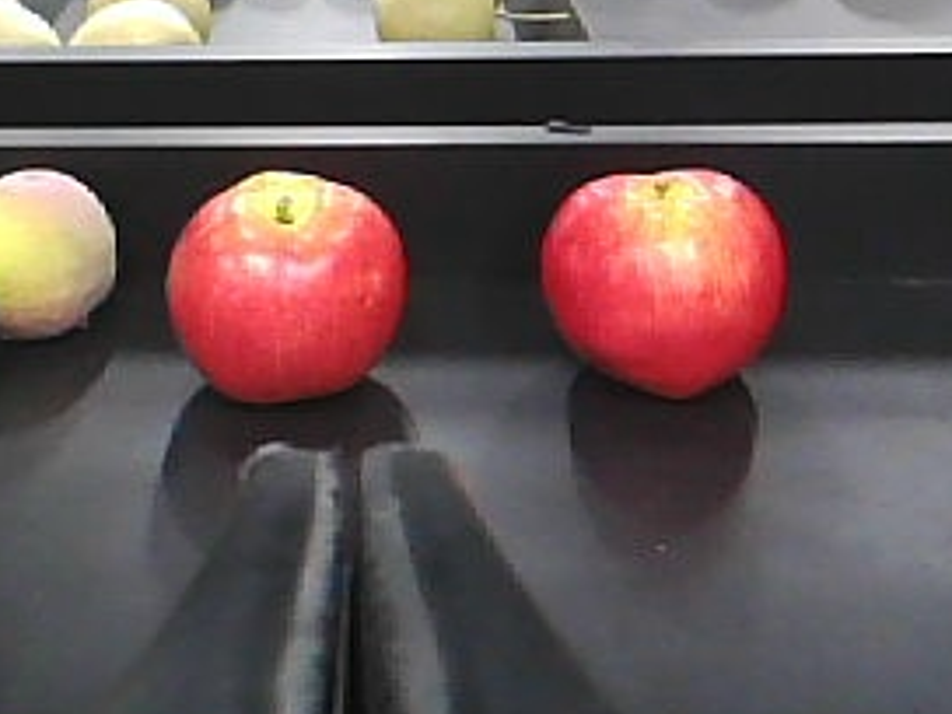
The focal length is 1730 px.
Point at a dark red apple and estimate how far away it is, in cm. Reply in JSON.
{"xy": [659, 260], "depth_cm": 67.5}
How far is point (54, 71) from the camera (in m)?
0.903
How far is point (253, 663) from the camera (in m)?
0.087
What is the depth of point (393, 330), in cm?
71.1
